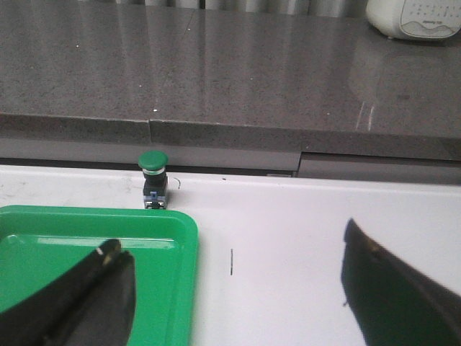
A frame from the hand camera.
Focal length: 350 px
To fit around the green button @ x=154, y=160, the fingers should spread 4 cm.
The photo places the green tray @ x=44, y=239 at a depth of 44 cm.
The distance between the camera and the green button @ x=154, y=160 comes out to 46 cm.
